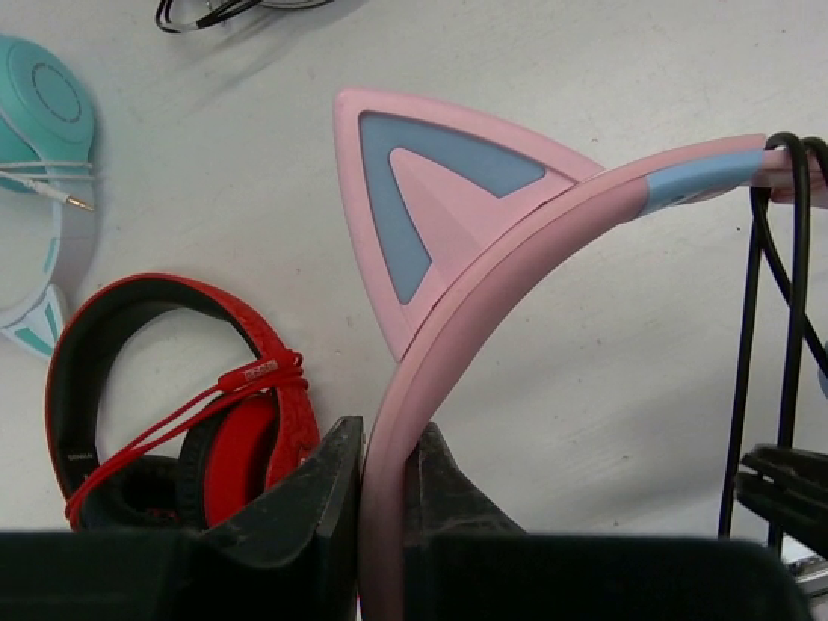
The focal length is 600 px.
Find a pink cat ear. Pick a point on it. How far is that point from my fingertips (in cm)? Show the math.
Where the fingertips would meet: at (390, 432), depth ≈ 14.9 cm
Pink cat ear: at (438, 177), depth ≈ 11.6 cm
Ahead = object depth − fingertip depth = 11.6 − 14.9 = -3.3 cm
Right of the fingertips ≈ 1.1 cm
Down from the fingertips ≈ -5.4 cm
Total distance = √(ahead² + right² + down²) = √((-3.3)² + 1.1² + (-5.4)²) = 6.4 cm
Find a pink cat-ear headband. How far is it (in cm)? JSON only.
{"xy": [464, 204], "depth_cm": 11.6}
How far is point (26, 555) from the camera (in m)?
0.034
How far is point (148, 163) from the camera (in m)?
0.379
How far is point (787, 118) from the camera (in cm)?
30.8
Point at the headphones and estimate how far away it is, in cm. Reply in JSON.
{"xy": [253, 434], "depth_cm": 29.8}
